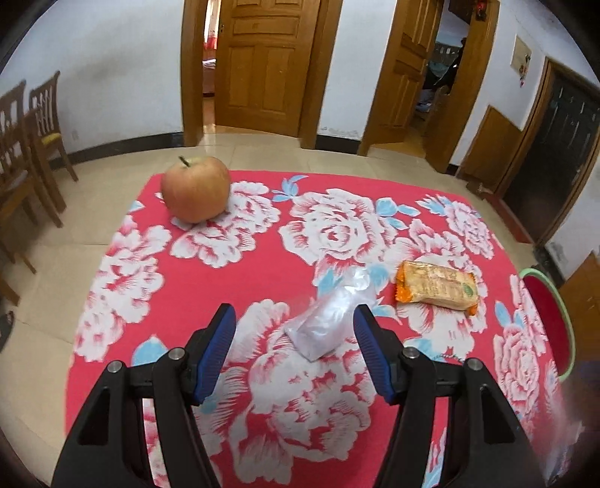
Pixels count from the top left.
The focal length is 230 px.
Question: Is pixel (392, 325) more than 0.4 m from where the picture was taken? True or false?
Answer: False

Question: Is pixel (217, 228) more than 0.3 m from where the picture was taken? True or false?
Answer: False

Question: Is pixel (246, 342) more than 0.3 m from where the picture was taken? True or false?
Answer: False

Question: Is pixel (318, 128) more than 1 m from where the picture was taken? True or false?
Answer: True

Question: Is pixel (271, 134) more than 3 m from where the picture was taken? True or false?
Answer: False

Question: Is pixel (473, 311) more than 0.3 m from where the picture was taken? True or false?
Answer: False

